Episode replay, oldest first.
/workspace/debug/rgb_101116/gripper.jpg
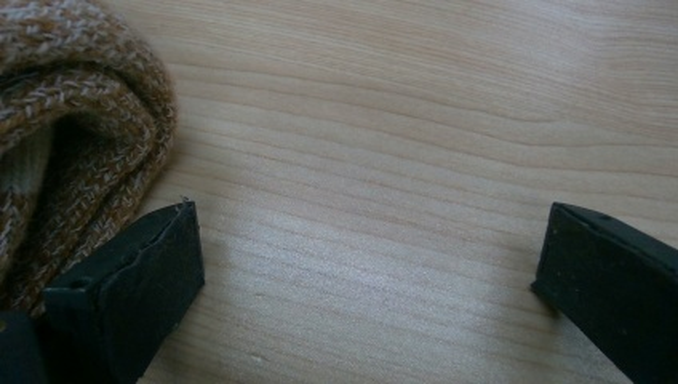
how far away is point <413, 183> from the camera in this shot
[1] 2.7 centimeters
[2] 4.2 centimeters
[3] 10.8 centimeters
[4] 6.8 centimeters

3

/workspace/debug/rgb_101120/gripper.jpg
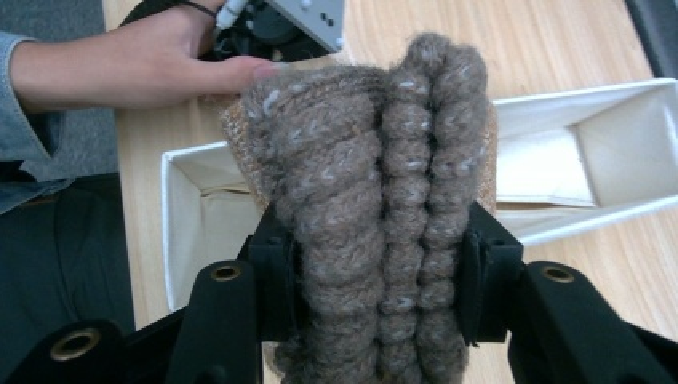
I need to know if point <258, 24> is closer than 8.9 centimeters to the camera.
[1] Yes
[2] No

2

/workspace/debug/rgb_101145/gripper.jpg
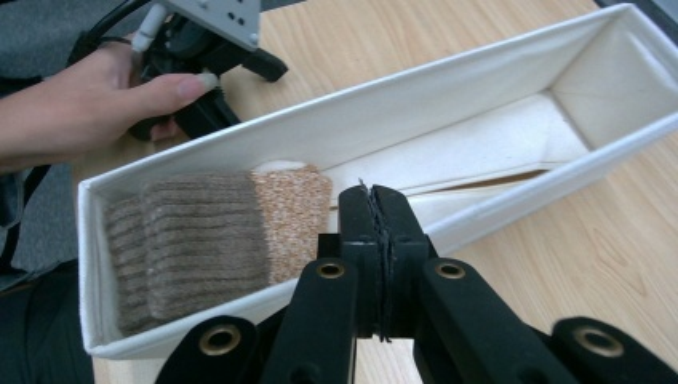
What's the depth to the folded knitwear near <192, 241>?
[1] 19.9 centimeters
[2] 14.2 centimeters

1

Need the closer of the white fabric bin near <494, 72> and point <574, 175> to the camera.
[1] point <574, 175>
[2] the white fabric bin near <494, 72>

1

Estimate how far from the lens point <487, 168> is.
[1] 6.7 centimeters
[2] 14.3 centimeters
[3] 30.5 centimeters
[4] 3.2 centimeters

3

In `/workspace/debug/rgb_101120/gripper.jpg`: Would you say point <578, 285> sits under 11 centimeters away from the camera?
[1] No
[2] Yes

2

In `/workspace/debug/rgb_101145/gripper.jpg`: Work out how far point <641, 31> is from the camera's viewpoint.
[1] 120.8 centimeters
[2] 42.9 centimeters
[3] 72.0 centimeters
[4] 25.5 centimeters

4

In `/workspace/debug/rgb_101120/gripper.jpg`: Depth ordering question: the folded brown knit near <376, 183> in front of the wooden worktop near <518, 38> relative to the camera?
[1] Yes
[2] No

1

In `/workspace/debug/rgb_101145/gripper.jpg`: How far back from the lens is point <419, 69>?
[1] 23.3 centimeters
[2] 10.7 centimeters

1

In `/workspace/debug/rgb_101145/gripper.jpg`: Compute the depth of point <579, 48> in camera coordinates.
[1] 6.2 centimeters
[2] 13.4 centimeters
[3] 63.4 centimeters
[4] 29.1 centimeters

4

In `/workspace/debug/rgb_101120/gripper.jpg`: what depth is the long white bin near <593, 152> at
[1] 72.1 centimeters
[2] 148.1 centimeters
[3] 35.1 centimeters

3

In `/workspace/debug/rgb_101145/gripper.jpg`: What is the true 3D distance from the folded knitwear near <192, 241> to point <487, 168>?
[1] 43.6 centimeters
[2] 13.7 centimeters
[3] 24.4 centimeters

3

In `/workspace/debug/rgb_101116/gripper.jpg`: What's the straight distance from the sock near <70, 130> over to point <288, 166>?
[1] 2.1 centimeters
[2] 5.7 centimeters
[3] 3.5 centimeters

2

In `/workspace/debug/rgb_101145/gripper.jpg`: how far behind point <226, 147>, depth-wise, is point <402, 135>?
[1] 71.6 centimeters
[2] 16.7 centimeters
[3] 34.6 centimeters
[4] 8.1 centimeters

4

